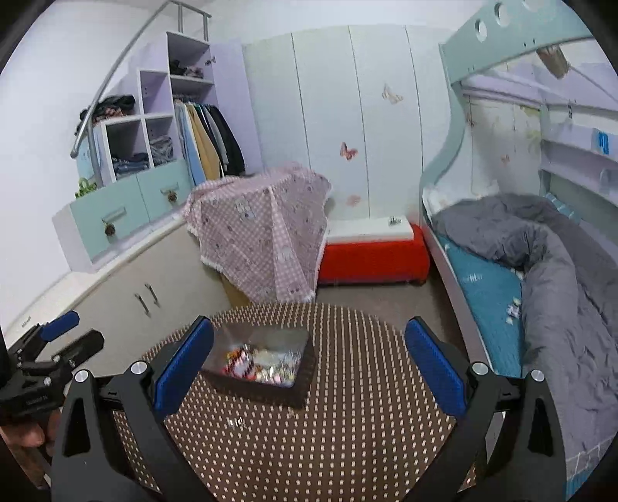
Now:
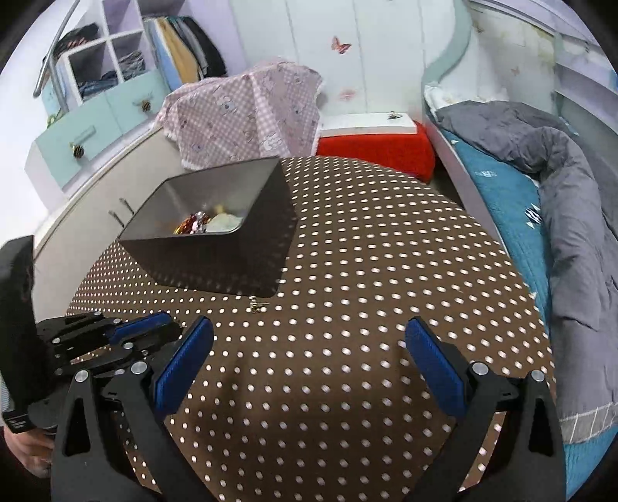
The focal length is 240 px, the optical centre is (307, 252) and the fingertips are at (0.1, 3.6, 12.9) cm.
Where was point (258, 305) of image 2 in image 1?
[293, 416]
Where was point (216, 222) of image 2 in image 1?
[261, 357]
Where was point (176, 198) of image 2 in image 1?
[229, 335]
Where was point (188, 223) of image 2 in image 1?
[238, 352]
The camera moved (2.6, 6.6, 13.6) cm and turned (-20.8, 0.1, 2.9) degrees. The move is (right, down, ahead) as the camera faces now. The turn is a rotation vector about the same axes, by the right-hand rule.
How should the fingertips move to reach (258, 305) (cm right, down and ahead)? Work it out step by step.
Match in image 1: (293, 416)
Lens distortion: large, but it mostly cancels out here
With the camera's turn undone = (293, 416) rotated by (20.8, -0.1, -2.9) degrees = (300, 310)
Disparity in x = 300 - 258 = 42 px
Pixels from centre = 300 - 307 = -7 px
Depth = (focal length · move right - pixels from centre · move ahead) / disparity = (240 · 2.6 - (-7) · 13.6) / 42 = (624 - (-95.2)) / 42 = 719.2 / 42 = 17.1 cm
Right of the camera ≈ -3.6 cm
Down from the camera ≈ 4.0 cm
Offset = (right, down, depth) - fingertips = (-3.6, 4.0, 17.1) - (0.1, 3.6, 12.9) = (-3.7, 0.4, 4.2) cm
Would closing now pinch that exact spot? no
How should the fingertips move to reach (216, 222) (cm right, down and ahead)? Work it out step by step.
Match in image 1: (261, 357)
Lens distortion: small
With the camera's turn undone = (261, 357) rotated by (20.8, -0.1, -2.9) degrees = (267, 266)
Disparity in x = 267 - 216 = 51 px
Pixels from centre = 267 - 307 = -40 px
Depth = (focal length · move right - pixels from centre · move ahead) / disparity = (240 · 2.6 - (-40) · 13.6) / 51 = (624 - (-544)) / 51 = 1168 / 51 = 22.9 cm
Right of the camera ≈ -9.3 cm
Down from the camera ≈ -3.0 cm
Offset = (right, down, depth) - fingertips = (-9.3, -3.0, 22.9) - (0.1, 3.6, 12.9) = (-9.4, -6.6, 10.0) cm
Would closing now pinch that exact spot? no
